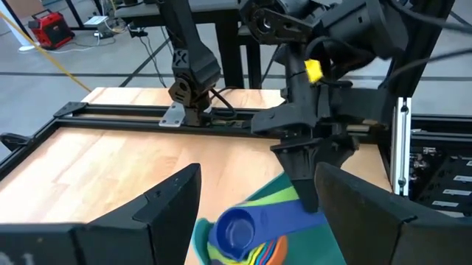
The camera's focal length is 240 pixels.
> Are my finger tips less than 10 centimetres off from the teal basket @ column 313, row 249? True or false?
False
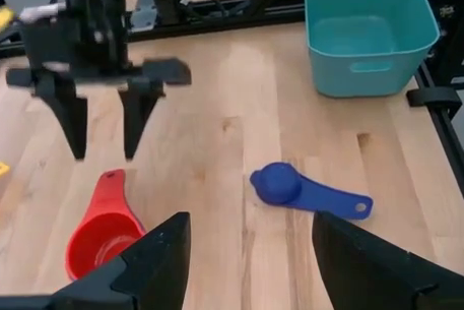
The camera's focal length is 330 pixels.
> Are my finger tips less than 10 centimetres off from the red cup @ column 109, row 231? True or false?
False
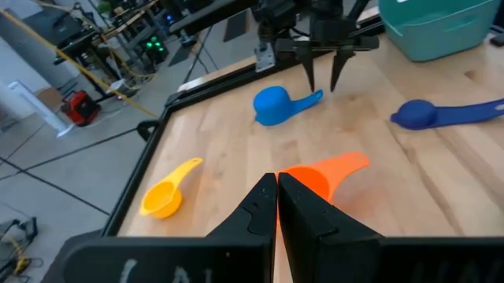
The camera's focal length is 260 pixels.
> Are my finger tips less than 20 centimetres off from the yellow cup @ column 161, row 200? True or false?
False
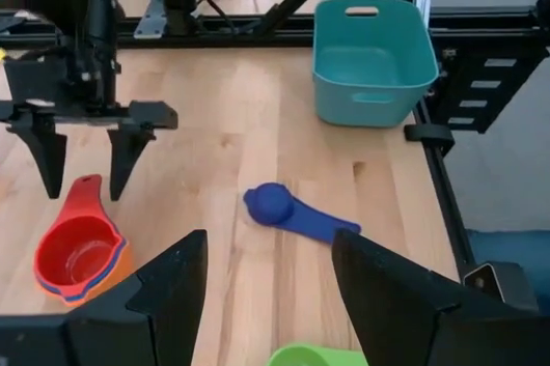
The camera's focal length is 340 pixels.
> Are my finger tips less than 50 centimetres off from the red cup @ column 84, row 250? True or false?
True
